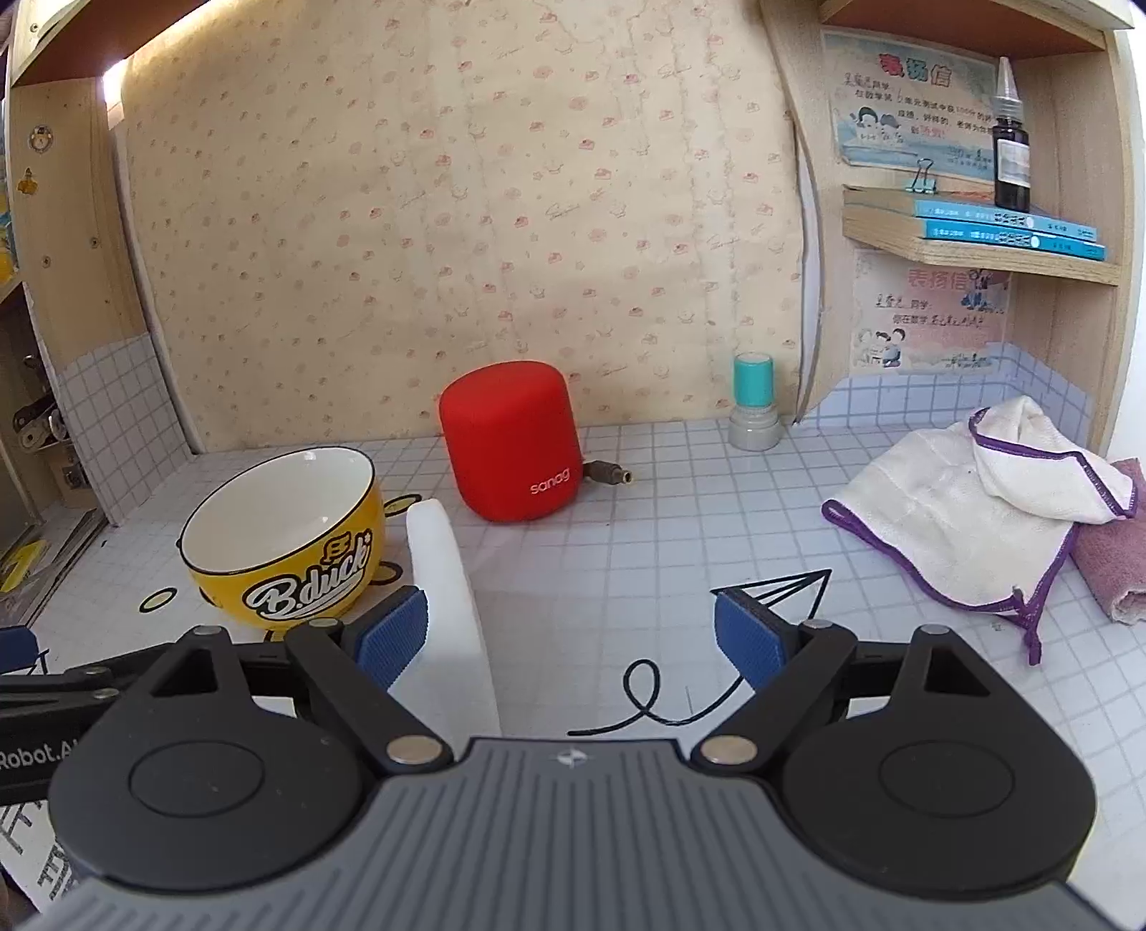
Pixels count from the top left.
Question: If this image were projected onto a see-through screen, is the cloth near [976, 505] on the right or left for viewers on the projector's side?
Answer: right

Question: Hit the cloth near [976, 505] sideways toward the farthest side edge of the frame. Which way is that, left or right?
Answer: left

